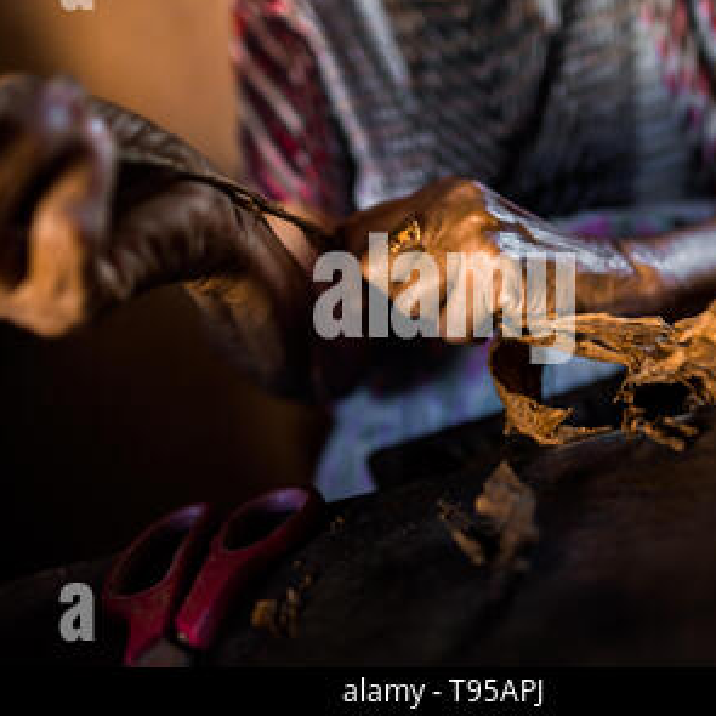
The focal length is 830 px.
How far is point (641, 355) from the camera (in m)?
0.288
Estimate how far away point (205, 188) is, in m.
0.267
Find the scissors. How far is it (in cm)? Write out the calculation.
Position in the image: (192, 588)
Endpoints: (124, 654), (311, 489)
Size in the image = √((311 - 124)² + (654 - 489)²) = 249 px
Physical size ≈ 9.0 cm
Distance from the camera = focal length · physical size / size in the image = 830 · 9.0 / 249 = 30.0 cm
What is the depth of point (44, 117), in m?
0.205
